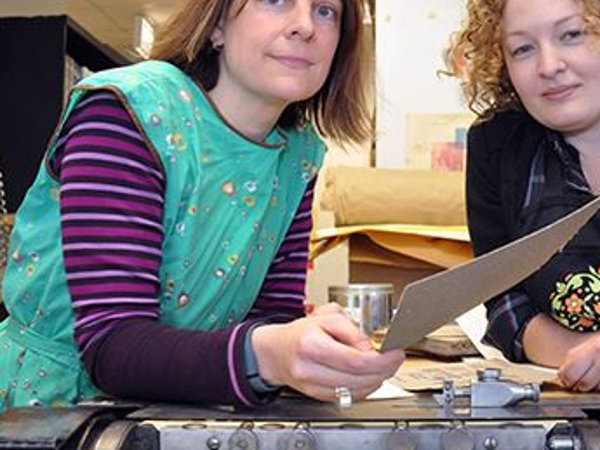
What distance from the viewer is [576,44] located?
1060 millimetres

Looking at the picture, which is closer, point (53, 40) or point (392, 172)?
point (392, 172)

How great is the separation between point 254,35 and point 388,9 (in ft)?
7.62

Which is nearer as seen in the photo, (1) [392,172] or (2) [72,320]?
(2) [72,320]

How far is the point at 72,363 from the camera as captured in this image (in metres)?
0.97

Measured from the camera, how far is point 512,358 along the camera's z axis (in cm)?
116

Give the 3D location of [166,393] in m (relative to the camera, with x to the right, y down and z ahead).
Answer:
(-0.13, 0.17, 0.76)

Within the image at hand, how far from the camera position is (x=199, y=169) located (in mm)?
937

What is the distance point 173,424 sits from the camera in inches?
26.4

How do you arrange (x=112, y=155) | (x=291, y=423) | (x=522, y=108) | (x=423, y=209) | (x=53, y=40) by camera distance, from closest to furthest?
(x=291, y=423)
(x=112, y=155)
(x=522, y=108)
(x=423, y=209)
(x=53, y=40)

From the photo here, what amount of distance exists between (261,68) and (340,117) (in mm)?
251

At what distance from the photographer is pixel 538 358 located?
1081mm

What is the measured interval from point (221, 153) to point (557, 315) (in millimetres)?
540

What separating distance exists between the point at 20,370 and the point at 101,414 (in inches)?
13.4

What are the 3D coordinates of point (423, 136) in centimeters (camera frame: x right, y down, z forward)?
(50, -36, 298)

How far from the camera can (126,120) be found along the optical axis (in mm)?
891

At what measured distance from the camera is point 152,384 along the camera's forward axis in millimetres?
762

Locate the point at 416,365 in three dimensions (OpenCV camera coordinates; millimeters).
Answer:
(177, 214, 1111)

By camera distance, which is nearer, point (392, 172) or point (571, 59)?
point (571, 59)

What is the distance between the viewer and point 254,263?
3.46 feet

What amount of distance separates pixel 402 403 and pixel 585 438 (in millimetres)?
195

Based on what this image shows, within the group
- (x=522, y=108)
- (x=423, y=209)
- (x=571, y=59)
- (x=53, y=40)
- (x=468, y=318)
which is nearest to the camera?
(x=571, y=59)

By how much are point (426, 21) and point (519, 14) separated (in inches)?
82.6
